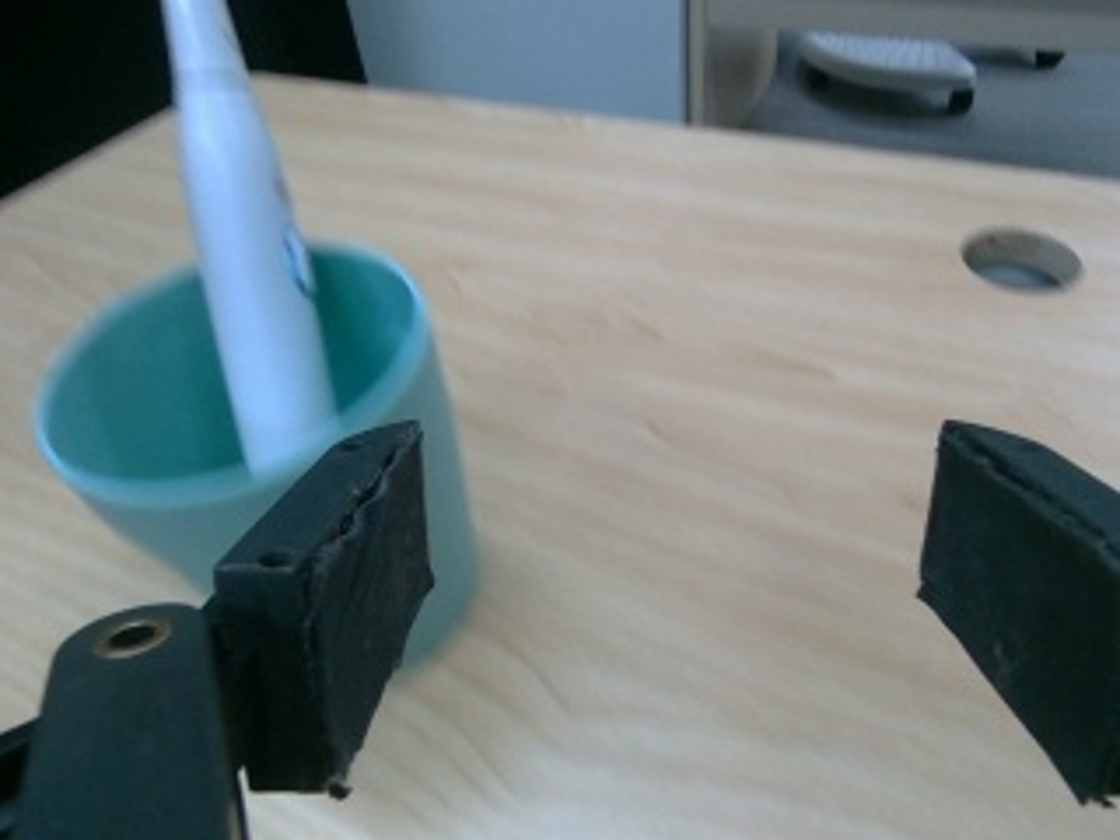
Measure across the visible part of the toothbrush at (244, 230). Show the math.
True size ≈ 2.1 cm
Endpoints: (198, 240), (294, 221)
Size in the image = √((294 - 198)² + (240 - 221)²) = 98 px
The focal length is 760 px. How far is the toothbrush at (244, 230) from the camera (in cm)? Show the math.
Depth = focal length · true size / size in the image = 760 · 2.1 / 98 = 16.3 cm
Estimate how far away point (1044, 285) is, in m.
0.32
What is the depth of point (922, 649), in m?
0.21
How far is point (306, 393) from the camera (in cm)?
18.0
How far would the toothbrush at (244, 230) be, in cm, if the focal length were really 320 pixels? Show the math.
Depth = focal length · true size / size in the image = 320 · 2.1 / 98 = 6.9 cm
